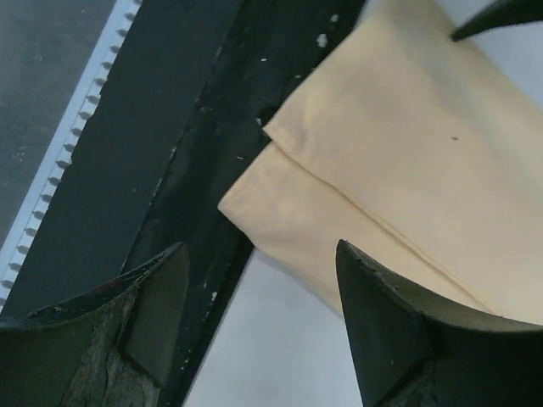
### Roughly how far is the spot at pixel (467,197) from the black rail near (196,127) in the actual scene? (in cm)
It's about 19.9 centimetres.

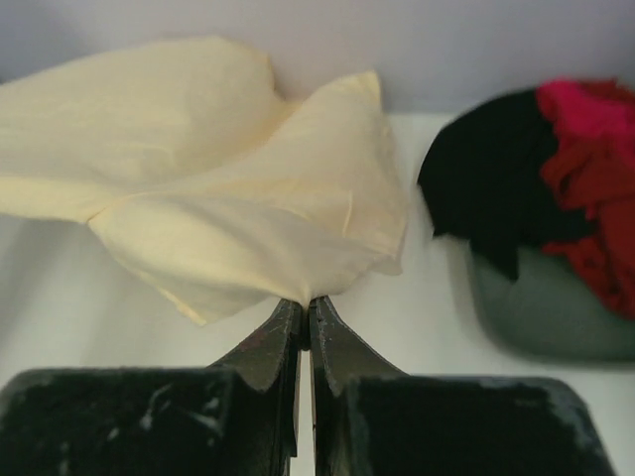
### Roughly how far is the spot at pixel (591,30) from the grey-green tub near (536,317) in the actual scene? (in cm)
It's about 39.1 centimetres.

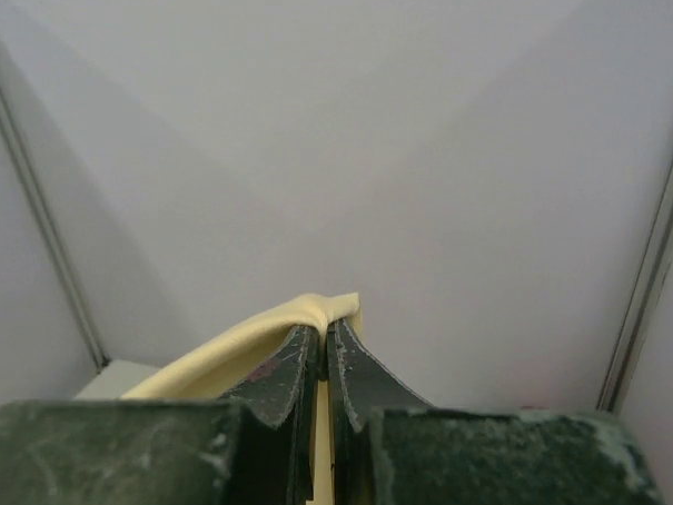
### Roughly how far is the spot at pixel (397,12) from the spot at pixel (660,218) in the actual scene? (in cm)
It's about 50.5 centimetres.

